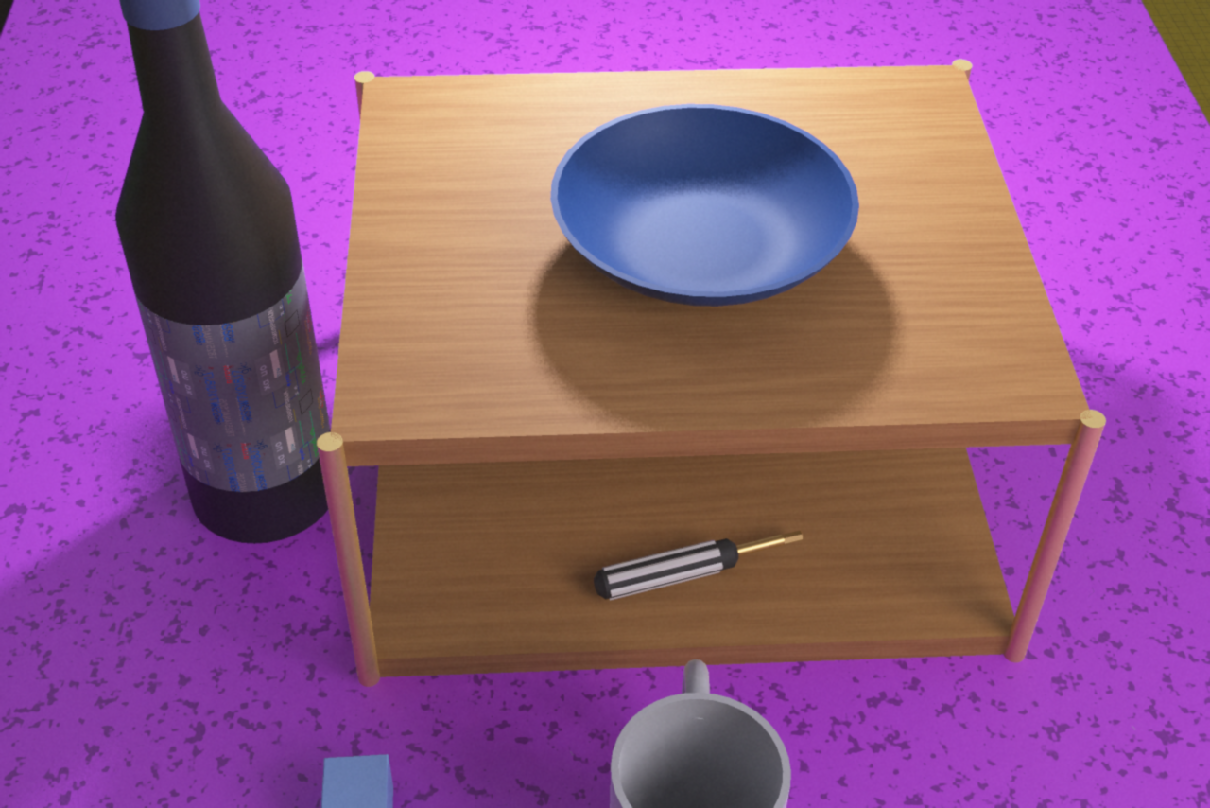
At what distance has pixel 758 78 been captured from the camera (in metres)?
0.804

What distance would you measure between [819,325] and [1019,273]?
99 millimetres

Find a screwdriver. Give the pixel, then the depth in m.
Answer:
(679,565), 0.754 m

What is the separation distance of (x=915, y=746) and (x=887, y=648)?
5.0 cm

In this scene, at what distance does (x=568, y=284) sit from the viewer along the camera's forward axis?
692 mm

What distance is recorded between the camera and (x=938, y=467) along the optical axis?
81.8 centimetres

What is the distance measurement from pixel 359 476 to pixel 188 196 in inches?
8.65

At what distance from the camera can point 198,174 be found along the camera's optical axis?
650 millimetres

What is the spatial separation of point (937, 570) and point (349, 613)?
0.285 meters

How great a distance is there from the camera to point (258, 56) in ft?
3.611

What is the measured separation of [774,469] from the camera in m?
0.816

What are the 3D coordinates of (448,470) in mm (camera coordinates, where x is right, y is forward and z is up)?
(-81, 813, -34)

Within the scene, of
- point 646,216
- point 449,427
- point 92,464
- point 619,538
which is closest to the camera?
point 449,427

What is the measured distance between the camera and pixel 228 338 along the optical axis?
697 mm

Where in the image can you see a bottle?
(220,290)

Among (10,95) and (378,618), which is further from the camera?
(10,95)

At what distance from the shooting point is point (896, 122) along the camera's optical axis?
0.779 m

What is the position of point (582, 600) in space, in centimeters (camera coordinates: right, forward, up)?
(-1.1, 75.6, -9.4)

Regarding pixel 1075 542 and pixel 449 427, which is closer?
pixel 449 427
